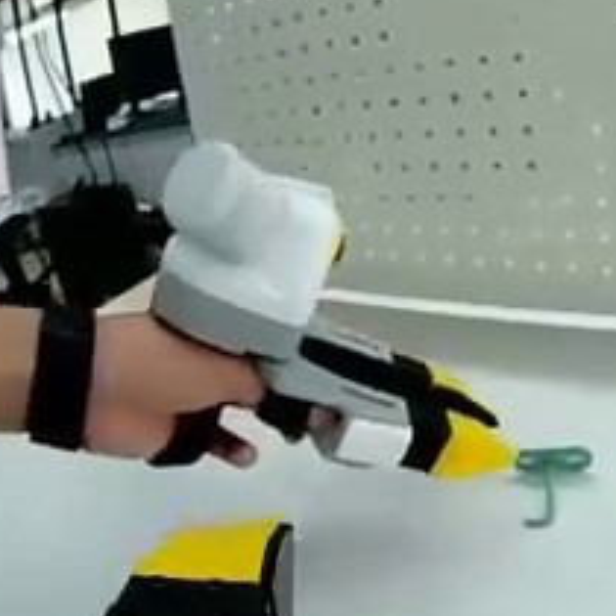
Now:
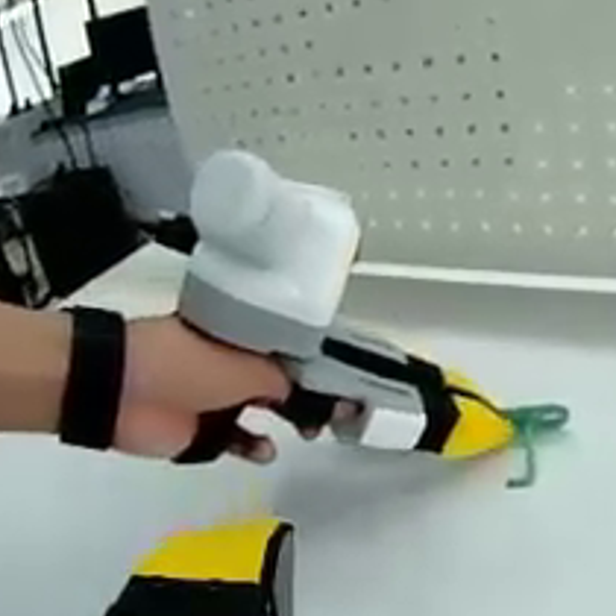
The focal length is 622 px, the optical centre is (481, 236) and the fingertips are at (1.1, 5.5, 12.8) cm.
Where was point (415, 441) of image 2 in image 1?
[400, 456]
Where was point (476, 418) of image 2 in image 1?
[470, 437]
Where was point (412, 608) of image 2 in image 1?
out of view
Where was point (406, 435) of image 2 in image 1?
[390, 449]
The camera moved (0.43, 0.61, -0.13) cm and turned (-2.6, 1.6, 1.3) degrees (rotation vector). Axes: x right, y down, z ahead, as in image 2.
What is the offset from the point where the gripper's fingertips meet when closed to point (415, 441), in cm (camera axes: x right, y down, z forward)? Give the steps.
Same point in image 1: (400, 456)
Lens distortion: too large to triangulate
Depth by eye ≈ 27.5 cm
Right of the camera ≈ -3.1 cm
Down from the camera ≈ 9.5 cm
From the fingertips = (right, down, depth) - fingertips = (-3.1, 9.5, 27.5) - (1.1, 5.5, 12.8) = (-4.2, 4.0, 14.7) cm
Is that point where the fingertips would close? no
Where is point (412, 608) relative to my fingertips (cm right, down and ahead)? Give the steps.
Same point in image 1: out of view, so can't triangulate
Depth by eye ≈ 23.7 cm
Right of the camera ≈ -3.1 cm
Down from the camera ≈ 16.4 cm
From the fingertips = (right, down, depth) - fingertips = (-3.1, 16.4, 23.7) - (1.1, 5.5, 12.8) = (-4.2, 10.9, 10.9) cm
Is that point where the fingertips would close? no
